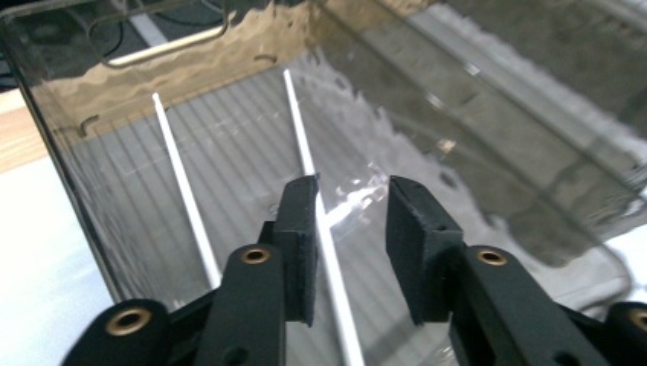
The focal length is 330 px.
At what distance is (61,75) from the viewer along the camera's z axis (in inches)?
7.62

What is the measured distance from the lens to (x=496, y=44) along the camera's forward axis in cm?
31.8

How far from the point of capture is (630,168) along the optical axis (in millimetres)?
261

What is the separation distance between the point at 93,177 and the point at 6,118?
0.100 meters

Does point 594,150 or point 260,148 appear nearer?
point 260,148

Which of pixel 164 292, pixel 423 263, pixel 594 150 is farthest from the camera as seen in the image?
pixel 594 150

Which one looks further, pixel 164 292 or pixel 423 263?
pixel 164 292

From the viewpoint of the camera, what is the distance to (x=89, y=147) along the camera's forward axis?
0.210m

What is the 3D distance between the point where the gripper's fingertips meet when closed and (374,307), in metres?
0.092

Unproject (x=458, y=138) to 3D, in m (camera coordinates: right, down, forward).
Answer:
(0.084, -0.028, 0.207)

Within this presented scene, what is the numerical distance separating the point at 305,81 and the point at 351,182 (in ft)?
0.293

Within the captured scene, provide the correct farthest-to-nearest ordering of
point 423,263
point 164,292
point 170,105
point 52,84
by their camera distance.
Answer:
point 170,105, point 52,84, point 164,292, point 423,263

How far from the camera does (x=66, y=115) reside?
206 millimetres

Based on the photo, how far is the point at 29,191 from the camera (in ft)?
0.622

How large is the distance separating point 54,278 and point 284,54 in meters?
0.210

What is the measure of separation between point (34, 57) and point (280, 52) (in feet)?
0.508

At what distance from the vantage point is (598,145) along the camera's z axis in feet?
0.882

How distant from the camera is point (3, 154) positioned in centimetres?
21.3

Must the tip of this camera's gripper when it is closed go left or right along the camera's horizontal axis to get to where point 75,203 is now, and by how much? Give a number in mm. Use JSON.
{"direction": "left", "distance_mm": 96}

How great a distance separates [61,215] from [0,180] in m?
0.045

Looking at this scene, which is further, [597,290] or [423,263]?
[597,290]

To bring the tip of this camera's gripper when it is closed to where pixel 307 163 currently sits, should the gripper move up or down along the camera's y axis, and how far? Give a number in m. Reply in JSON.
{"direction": "up", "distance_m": 0.020}

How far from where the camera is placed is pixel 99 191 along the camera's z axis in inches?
7.50

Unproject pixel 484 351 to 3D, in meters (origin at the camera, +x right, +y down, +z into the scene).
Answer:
(0.030, 0.032, 0.062)

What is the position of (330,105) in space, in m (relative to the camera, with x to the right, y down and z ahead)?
(0.005, -0.056, 0.242)

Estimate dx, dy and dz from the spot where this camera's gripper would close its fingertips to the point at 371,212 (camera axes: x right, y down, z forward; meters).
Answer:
(0.021, 0.011, 0.097)

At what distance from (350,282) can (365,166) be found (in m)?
0.081
